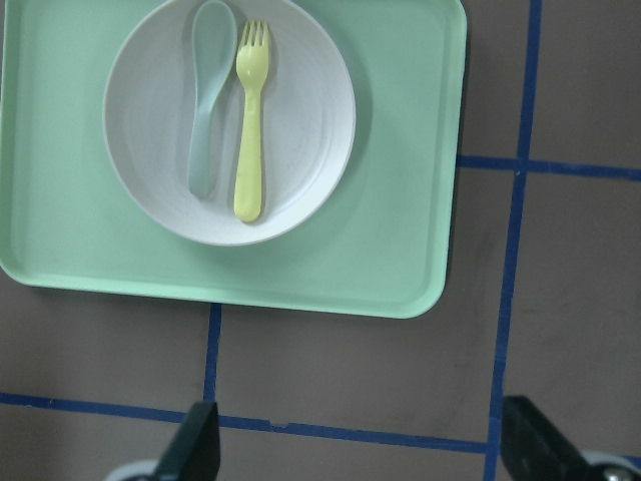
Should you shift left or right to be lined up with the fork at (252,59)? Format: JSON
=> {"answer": "left"}
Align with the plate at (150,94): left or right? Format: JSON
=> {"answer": "left"}
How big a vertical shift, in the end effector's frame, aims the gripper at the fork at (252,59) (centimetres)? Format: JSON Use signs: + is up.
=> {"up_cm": 17.9}
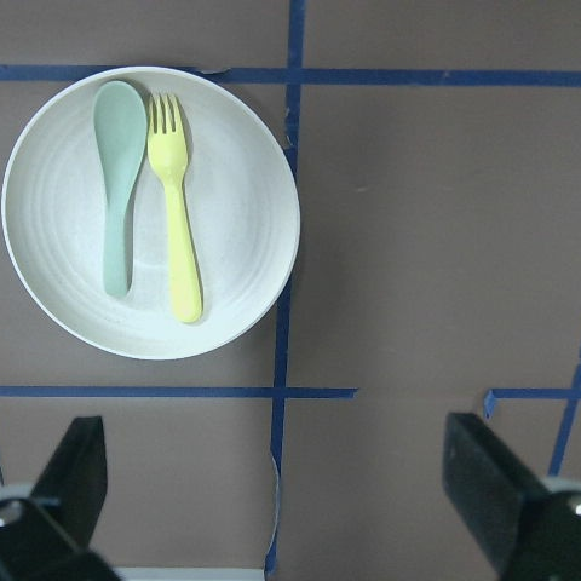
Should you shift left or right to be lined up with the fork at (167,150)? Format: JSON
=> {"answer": "left"}
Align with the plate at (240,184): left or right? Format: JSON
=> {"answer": "left"}
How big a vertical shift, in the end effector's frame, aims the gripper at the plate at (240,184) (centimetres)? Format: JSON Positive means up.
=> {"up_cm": 6.1}
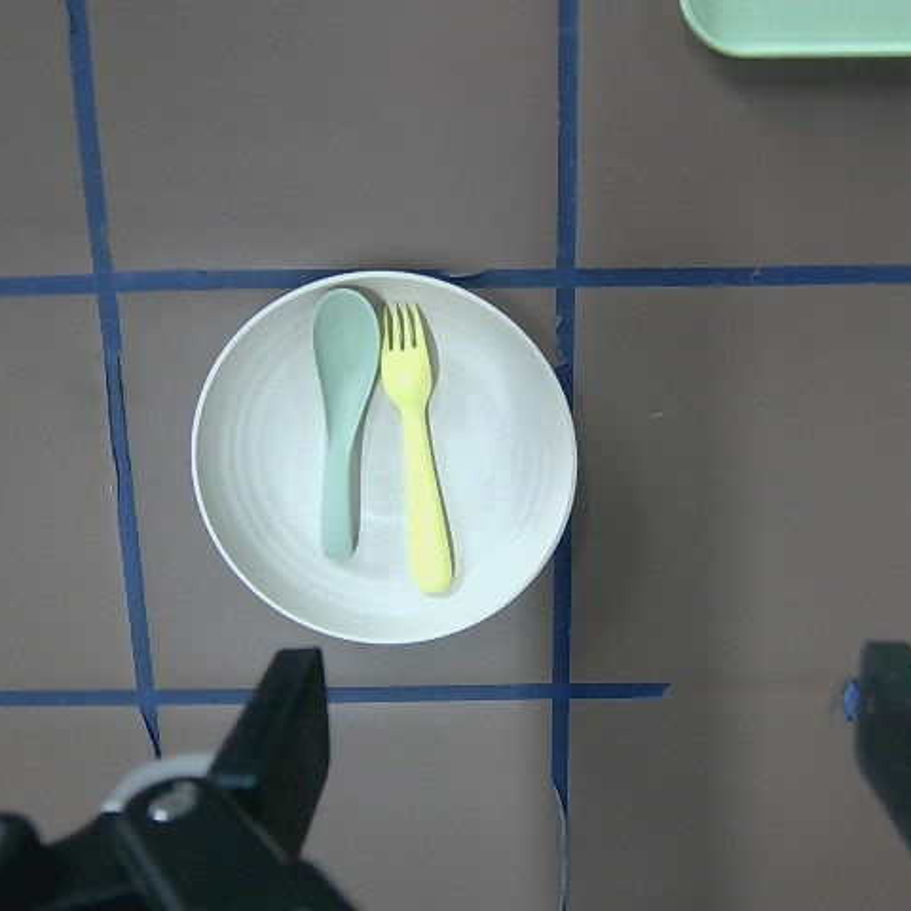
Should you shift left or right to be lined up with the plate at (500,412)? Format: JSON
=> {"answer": "left"}
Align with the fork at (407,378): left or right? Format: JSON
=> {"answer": "left"}
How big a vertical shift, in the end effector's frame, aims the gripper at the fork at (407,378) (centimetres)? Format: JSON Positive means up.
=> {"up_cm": 1.5}
